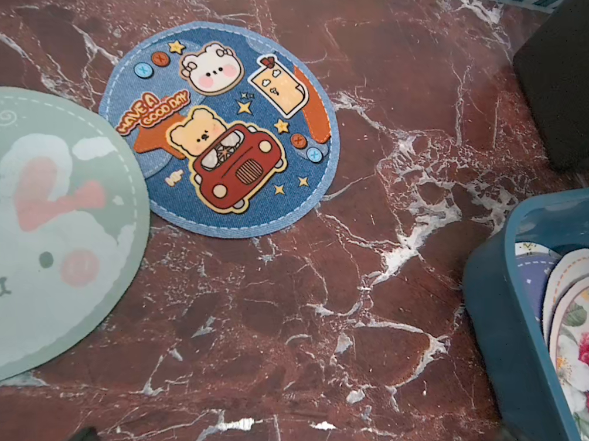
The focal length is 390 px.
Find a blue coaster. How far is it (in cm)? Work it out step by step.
Position in the image: (221, 112)
Endpoints: (172, 28), (281, 228)
Size in the image = √((281 - 172)² + (228 - 28)²) = 228 px
Actual size ≈ 18.1 cm
Depth = focal length · actual size / size in the image = 390 · 18.1 / 228 = 31.0 cm
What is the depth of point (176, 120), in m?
0.29
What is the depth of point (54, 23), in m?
0.30
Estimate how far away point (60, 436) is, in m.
0.21
